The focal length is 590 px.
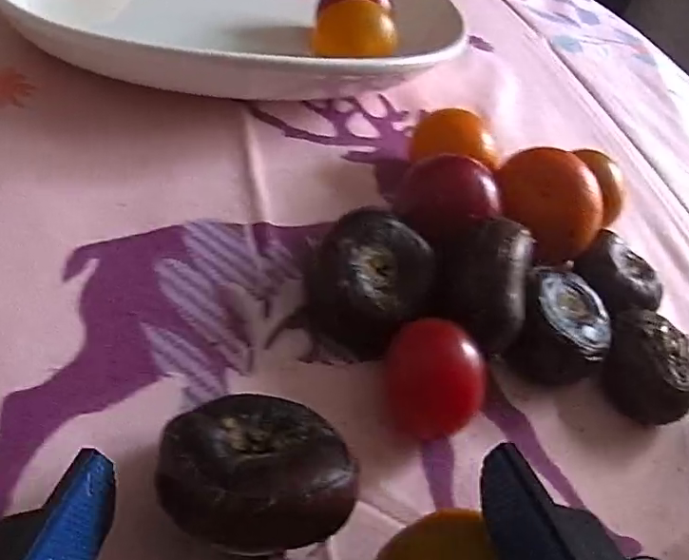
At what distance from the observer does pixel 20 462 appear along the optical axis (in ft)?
0.388

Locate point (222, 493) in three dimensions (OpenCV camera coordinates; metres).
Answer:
(-0.021, 0.038, 0.098)

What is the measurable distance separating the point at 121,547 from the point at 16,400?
0.047 metres

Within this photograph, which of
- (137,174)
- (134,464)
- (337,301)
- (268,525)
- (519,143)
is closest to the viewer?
(268,525)

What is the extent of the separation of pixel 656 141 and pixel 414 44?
0.186 m

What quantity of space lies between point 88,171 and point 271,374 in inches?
3.91

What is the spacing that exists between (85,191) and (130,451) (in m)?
0.095

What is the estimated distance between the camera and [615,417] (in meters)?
0.181

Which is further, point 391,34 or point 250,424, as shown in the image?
point 391,34

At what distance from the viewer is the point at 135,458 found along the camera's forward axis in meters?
0.129

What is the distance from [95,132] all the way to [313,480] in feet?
0.533

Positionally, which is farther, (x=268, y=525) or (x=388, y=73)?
(x=388, y=73)

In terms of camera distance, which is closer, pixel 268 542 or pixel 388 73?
pixel 268 542

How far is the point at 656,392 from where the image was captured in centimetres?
17.3

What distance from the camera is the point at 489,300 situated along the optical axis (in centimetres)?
15.5

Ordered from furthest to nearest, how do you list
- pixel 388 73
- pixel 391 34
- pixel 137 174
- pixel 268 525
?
pixel 391 34 → pixel 388 73 → pixel 137 174 → pixel 268 525

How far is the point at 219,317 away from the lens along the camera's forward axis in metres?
0.165

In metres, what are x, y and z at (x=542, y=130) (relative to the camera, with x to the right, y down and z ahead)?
(0.111, -0.083, 0.307)

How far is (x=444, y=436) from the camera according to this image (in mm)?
150

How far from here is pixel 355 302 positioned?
16.0cm

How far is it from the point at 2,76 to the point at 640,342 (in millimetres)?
272

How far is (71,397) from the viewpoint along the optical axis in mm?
134

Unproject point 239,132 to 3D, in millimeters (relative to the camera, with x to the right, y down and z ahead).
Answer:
(-41, -59, 224)
